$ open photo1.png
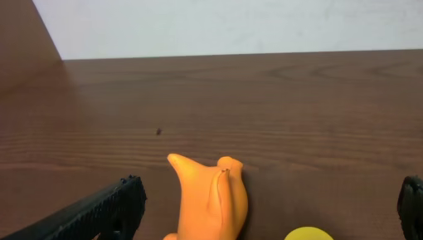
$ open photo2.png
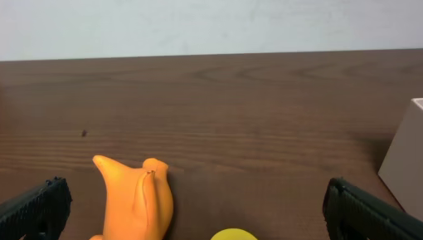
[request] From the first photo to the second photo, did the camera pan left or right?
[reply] right
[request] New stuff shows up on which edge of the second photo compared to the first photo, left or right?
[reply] right
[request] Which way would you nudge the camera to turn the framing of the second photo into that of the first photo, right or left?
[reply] left
